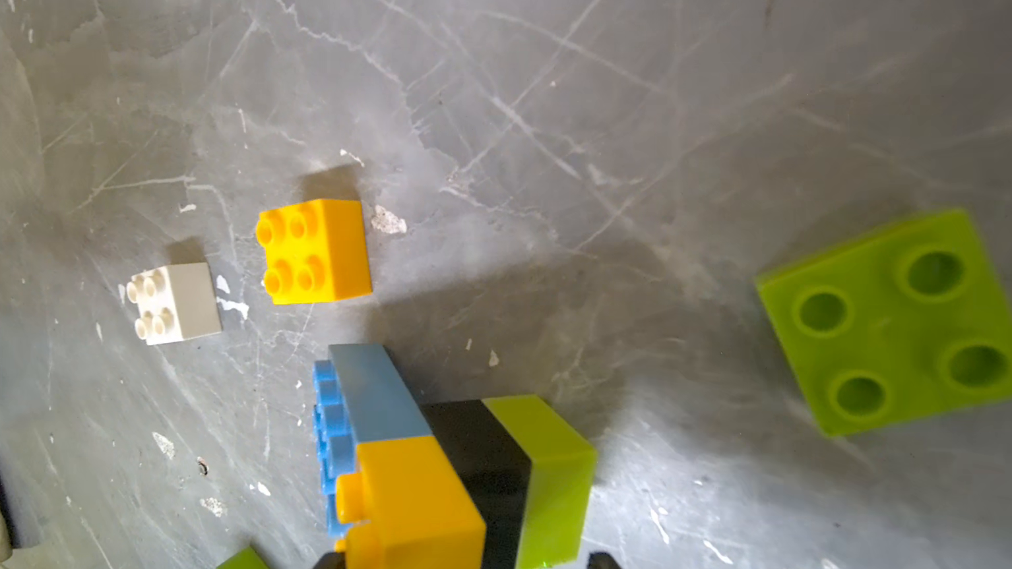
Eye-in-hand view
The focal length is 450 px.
Q: After a horizontal flip (left swapped with right), which half of the image would the yellow brick at [311, 237] be in, right or left?
A: right
Q: If this were one lens of a stereo pair, which would show the larger disparity between left and right images: the lime green brick at [904, 344] or the yellow brick at [311, 237]?
A: the lime green brick
Q: Which one, the yellow brick at [311, 237] or the lime green brick at [904, 344], is not the leftmost of the two?
A: the lime green brick
Q: If the goal is to get the lime green brick at [904, 344] farther from the photo's vertical midline, should I tap its right or left side?
A: left
